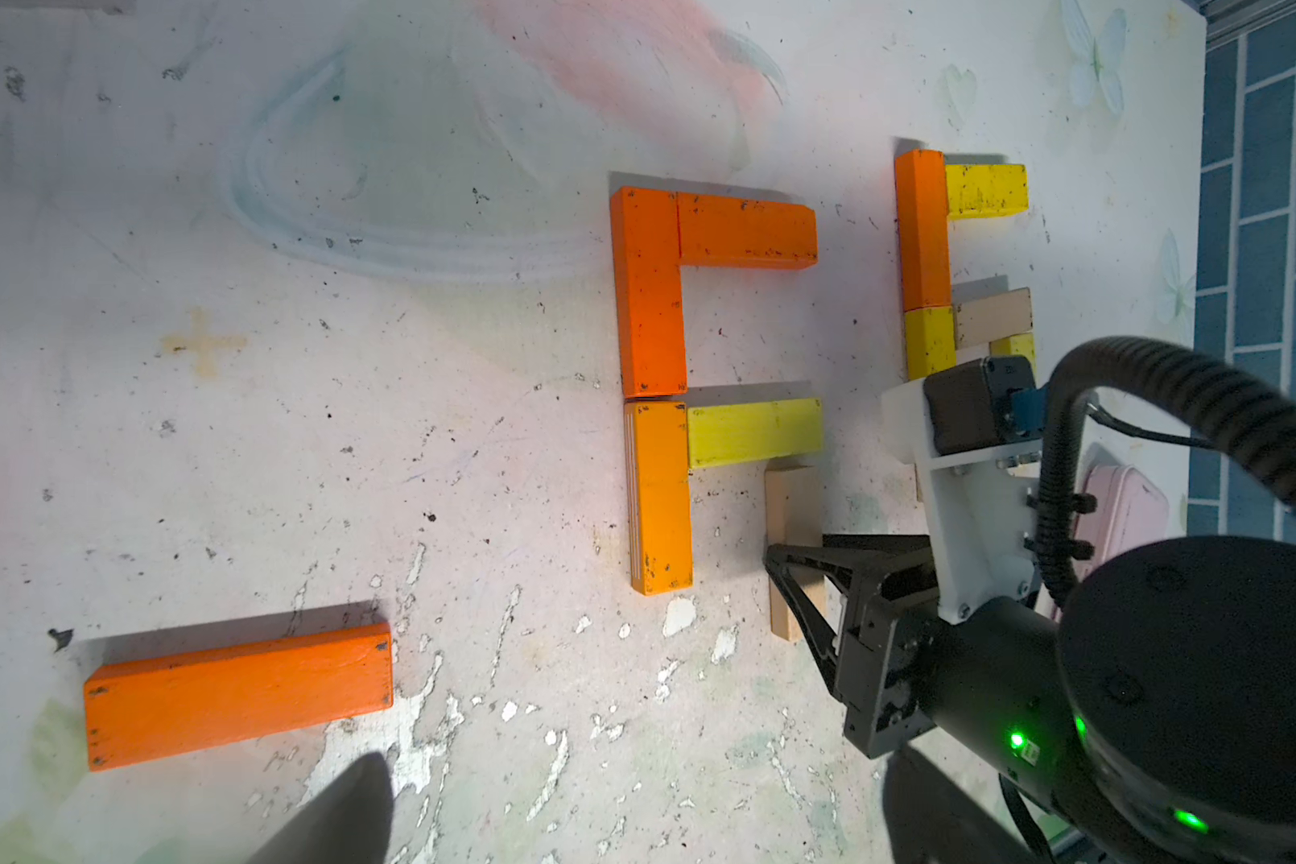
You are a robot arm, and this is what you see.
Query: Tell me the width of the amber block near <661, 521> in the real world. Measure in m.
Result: 0.032
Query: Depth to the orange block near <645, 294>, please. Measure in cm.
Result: 25.1
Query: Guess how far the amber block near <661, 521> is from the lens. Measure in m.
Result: 0.260
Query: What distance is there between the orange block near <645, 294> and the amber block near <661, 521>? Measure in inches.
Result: 3.9
